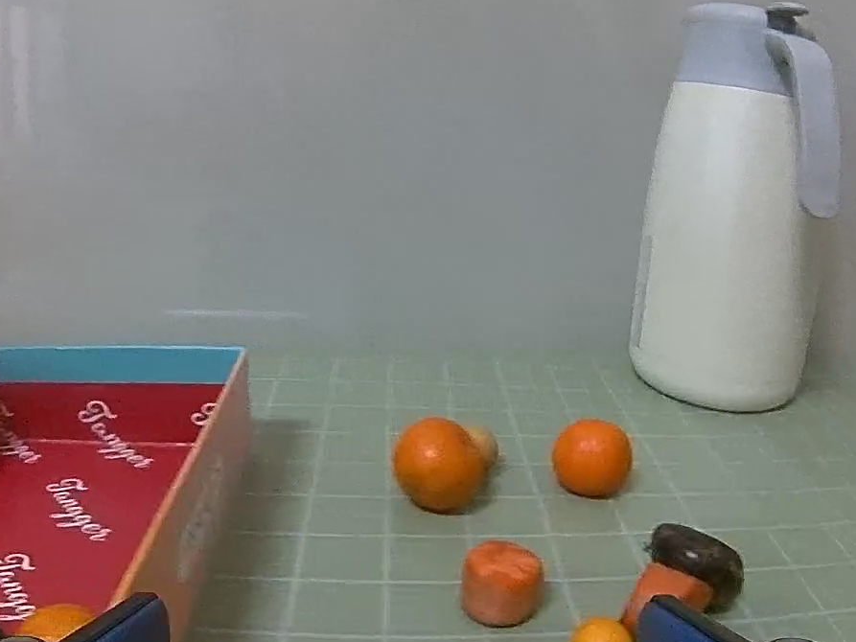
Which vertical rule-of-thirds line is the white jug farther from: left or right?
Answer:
left
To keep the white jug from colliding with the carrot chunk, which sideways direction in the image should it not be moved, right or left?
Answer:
left
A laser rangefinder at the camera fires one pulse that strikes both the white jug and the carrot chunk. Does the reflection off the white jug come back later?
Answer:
yes
